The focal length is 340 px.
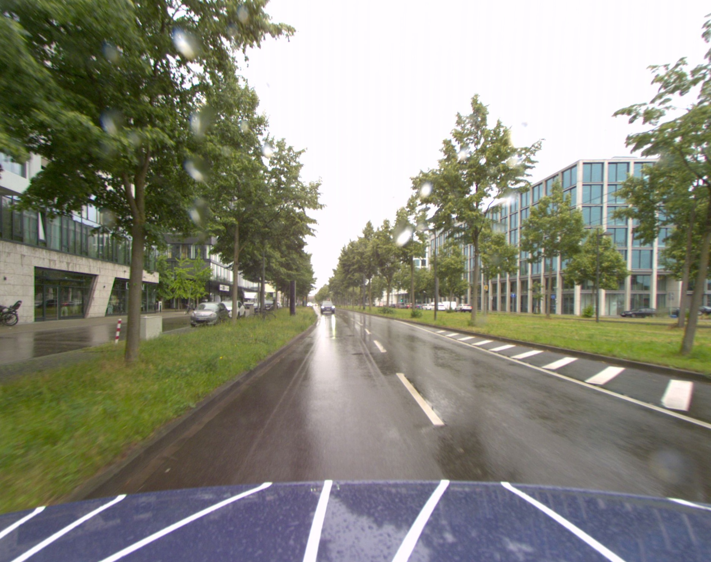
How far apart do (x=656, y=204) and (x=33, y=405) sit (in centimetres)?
2664

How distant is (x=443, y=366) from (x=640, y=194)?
18744mm

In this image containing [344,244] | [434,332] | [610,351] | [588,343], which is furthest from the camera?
[344,244]

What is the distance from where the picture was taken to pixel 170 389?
526 cm

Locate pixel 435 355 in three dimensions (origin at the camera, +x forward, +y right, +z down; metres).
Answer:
(10.03, 2.25, 2.18)

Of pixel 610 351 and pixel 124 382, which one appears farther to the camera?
pixel 610 351

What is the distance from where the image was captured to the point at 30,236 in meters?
21.8

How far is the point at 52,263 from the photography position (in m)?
21.0

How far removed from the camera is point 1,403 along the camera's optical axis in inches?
172

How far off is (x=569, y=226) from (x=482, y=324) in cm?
1476

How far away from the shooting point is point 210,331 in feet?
39.4

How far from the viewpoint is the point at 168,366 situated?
6.62 m

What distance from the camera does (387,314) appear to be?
31.8m

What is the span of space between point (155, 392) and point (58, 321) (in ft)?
76.7

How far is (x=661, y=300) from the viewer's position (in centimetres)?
6138

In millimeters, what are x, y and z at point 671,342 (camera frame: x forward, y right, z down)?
(12526, 10686, 2129)

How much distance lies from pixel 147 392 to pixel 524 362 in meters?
8.54

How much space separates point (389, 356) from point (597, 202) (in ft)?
208

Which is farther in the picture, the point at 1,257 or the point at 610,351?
the point at 1,257

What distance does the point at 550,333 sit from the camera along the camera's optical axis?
14.7m

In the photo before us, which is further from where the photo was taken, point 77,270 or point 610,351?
point 77,270

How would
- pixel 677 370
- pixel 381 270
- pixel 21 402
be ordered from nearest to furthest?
1. pixel 21 402
2. pixel 677 370
3. pixel 381 270

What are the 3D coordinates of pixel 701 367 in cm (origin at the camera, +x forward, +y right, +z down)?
(745, 697, 179)
